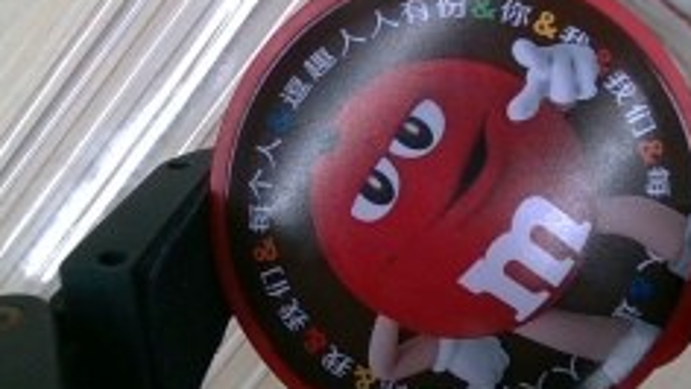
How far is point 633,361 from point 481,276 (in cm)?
2.1

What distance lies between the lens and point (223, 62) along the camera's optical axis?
17.1 cm

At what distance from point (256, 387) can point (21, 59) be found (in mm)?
109

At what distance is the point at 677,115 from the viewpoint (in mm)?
69

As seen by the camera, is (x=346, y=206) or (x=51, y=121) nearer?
(x=346, y=206)

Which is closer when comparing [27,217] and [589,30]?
[589,30]

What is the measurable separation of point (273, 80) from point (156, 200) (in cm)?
2.0

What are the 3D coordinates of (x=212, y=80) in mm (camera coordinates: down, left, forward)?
(-30, 35, 172)

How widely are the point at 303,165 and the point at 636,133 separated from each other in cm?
3.9

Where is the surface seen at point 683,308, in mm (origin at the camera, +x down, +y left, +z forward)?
(13, -39, 71)

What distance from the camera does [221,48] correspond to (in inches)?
6.73

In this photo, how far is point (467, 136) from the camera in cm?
7.2

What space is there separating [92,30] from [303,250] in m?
0.129

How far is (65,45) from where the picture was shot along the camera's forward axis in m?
0.178

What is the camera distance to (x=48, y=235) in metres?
0.182

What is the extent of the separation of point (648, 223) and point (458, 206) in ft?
0.072

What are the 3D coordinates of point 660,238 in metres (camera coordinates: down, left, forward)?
(0.005, -0.036, 0.070)

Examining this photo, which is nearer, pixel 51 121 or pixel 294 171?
pixel 294 171

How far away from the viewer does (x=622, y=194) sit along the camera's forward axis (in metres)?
0.070

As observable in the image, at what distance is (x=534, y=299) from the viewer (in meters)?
0.072

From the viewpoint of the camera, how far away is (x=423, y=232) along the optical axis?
0.073 metres
